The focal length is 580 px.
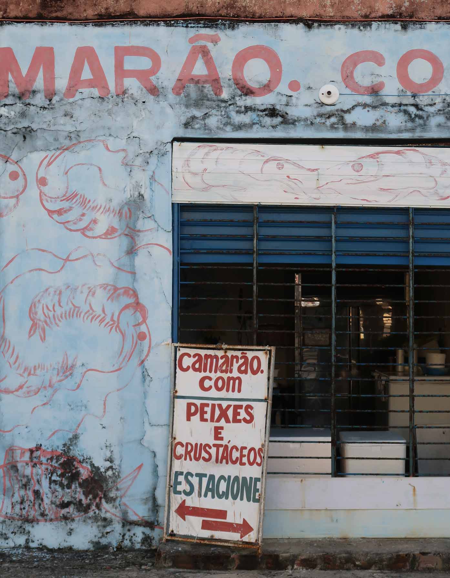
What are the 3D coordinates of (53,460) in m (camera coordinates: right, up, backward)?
(-1.34, -1.34, -4.56)

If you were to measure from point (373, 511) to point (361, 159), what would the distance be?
2.76 m

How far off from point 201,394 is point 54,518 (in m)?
1.54

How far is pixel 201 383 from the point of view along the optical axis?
4.33m

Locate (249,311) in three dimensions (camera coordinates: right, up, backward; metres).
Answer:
(0.40, -0.38, -9.63)

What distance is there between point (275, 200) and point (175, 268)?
96cm

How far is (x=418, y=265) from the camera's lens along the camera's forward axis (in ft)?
15.5

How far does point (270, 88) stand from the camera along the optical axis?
15.3 feet

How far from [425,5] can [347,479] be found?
3.83 m

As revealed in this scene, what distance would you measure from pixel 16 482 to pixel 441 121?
4.41 m

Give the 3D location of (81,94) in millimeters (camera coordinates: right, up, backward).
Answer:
(-1135, 1539, -4629)

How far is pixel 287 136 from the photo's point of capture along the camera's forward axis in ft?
15.2

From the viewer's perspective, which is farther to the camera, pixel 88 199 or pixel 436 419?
pixel 436 419

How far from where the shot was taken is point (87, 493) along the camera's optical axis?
14.9ft

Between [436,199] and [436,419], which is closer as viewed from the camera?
[436,199]

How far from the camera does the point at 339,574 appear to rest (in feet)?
13.6

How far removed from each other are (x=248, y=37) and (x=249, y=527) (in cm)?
372

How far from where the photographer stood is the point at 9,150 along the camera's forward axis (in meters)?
4.64

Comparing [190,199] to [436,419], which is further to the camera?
[436,419]

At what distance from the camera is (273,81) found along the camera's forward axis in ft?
15.3

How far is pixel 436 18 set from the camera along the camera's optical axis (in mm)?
4691
